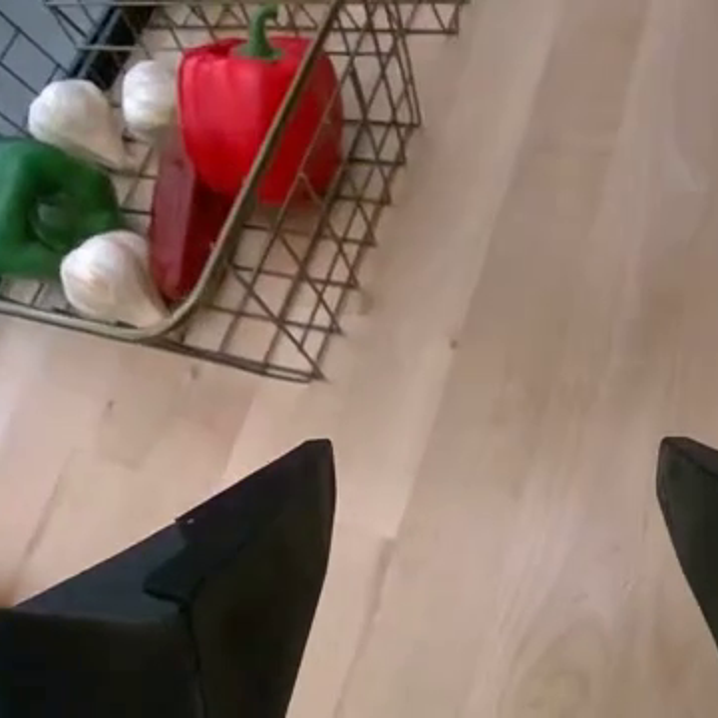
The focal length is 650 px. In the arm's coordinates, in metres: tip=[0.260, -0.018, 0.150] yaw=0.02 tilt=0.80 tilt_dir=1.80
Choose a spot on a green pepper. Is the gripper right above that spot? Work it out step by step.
Green pepper: at (26, 206)
Where the gripper would land: (547, 578)
Gap right in the image ≈ -0.242 m
Gap up in the image ≈ 0.180 m
Image right, in the arm's axes = (cos(yaw), sin(yaw)) = (cos(0.02), sin(0.02)) = (1.000, 0.020)
Image up, in the arm's axes = (-sin(yaw), cos(yaw)) = (-0.020, 1.000)
Move = gap right × image right + gap up × image up = -0.242 × (1.000, 0.020) + 0.180 × (-0.020, 1.000) = (-0.246, 0.175) m
New position = tip + move = (0.260, -0.018) + (-0.246, 0.175) = (0.014, 0.157) m
Length of the move = √((-0.246)² + 0.175²) = 0.302 m
Lined up (within 0.02 m)? 0.302 ≥ 0.02, so no
